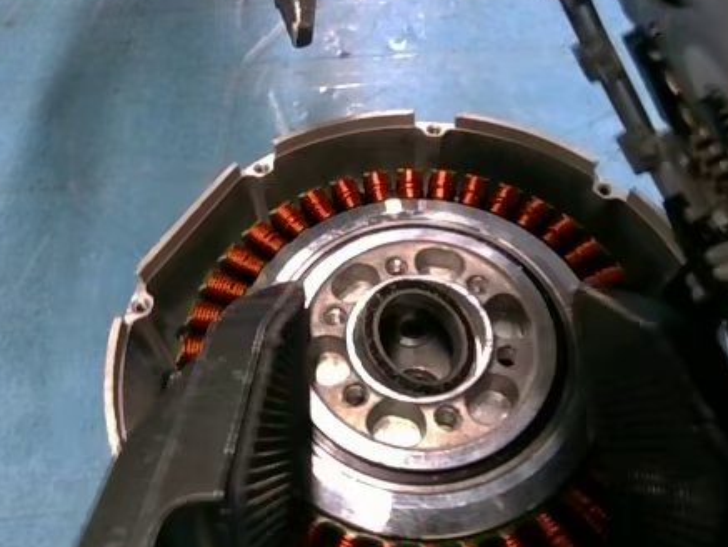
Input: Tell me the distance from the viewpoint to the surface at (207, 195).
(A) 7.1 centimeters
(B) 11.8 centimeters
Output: (B) 11.8 centimeters
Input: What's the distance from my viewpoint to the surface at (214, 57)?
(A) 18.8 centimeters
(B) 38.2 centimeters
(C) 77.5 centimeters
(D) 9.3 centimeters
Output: (A) 18.8 centimeters
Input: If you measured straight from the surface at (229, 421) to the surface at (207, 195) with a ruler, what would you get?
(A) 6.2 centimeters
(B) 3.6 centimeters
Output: (A) 6.2 centimeters
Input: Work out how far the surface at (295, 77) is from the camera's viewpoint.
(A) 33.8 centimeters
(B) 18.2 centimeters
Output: (B) 18.2 centimeters
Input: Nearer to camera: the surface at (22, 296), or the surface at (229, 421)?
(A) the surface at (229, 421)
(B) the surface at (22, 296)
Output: (A) the surface at (229, 421)
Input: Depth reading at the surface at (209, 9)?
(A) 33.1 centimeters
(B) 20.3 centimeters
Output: (B) 20.3 centimeters
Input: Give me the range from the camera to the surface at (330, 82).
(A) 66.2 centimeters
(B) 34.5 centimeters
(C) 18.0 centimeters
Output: (C) 18.0 centimeters
